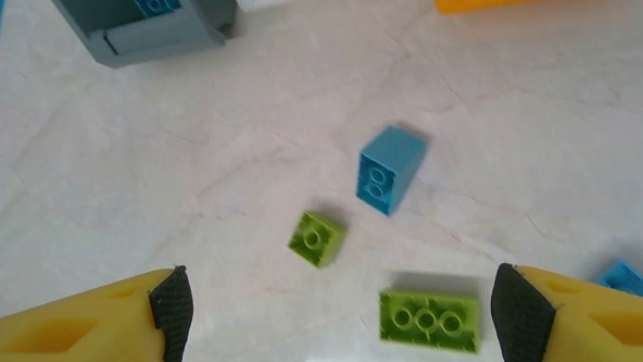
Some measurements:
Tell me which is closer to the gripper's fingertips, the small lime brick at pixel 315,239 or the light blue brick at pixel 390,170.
The light blue brick.
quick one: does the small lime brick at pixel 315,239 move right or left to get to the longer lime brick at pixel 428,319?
Right.
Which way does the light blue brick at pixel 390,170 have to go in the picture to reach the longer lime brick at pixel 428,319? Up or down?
Down.
